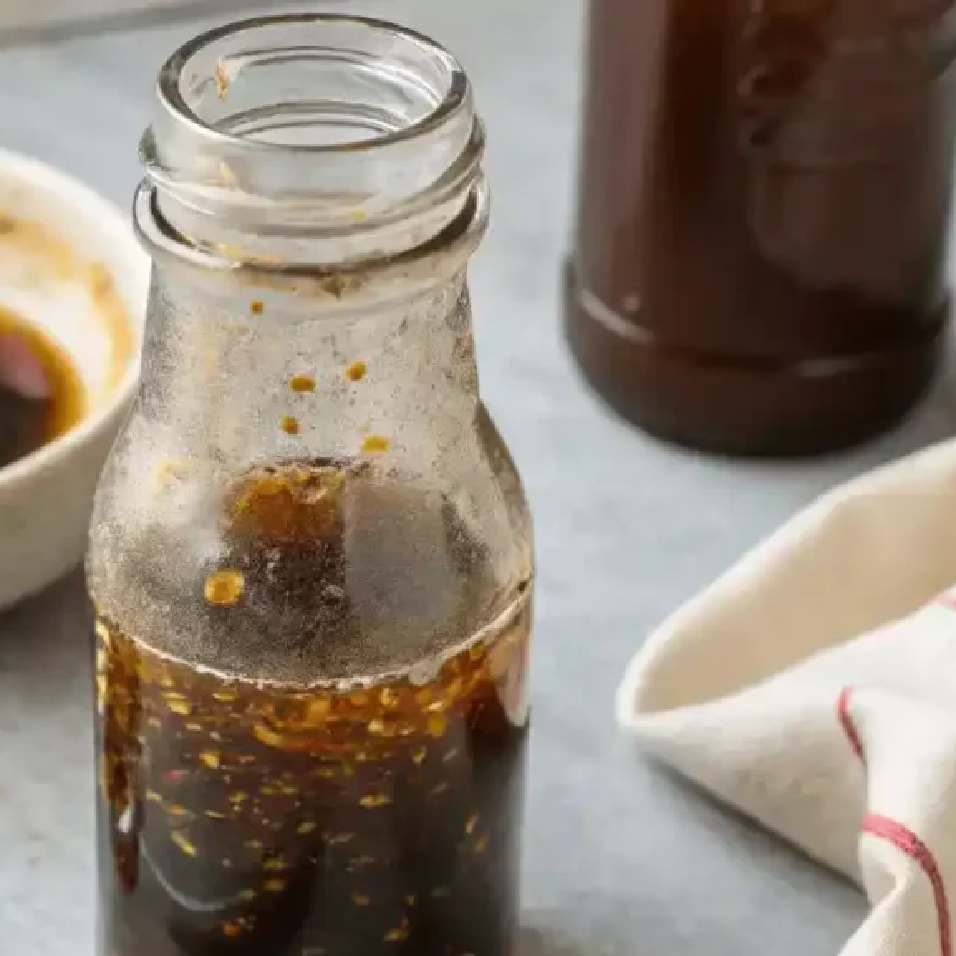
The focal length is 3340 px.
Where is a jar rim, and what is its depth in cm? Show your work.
Position in the image: (315, 19)
Opposite edges: (159, 83), (468, 83)
Size in the image = 468 - 159 = 309 px
Real size ~ 3.6 cm
Distance from the camera = focal length * real size / size in the image = 3340 * 3.6 / 309 = 38.9 cm
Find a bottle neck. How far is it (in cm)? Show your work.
Position in the image: (310, 148)
Opposite edges: (146, 168), (479, 125)
Size in the image = sqrt((479 - 146)**2 + (168 - 125)**2) = 336 px
Real size ~ 3.9 cm
Distance from the camera = focal length * real size / size in the image = 3340 * 3.9 / 336 = 38.8 cm
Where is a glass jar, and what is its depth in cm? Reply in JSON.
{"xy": [309, 577], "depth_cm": 41.2}
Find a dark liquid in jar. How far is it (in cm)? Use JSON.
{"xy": [307, 834], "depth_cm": 42.4}
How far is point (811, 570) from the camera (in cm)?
51.1
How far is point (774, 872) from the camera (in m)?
0.486
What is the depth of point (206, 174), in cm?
38.9
